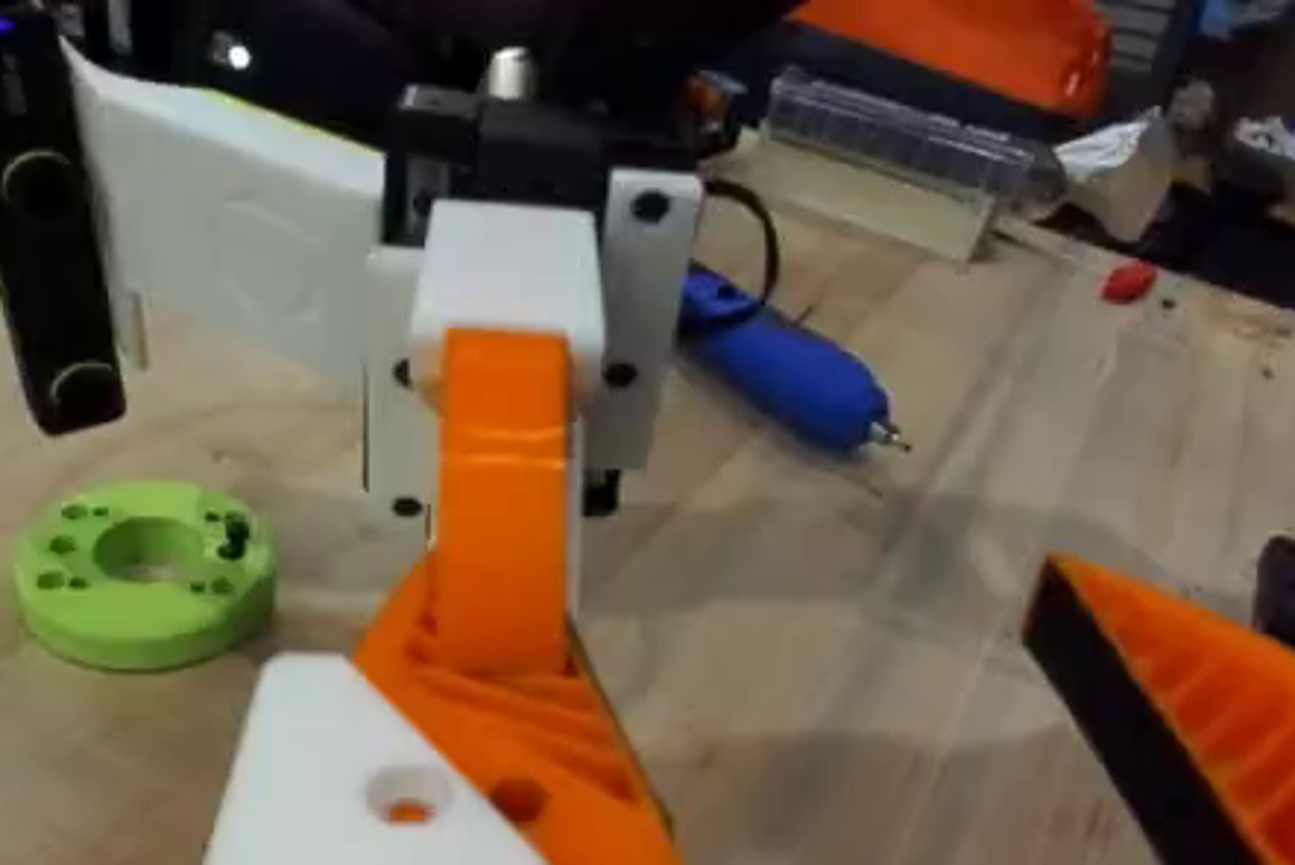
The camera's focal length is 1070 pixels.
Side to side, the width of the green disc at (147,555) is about 8.5 centimetres.
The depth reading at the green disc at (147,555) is 40.1 centimetres.
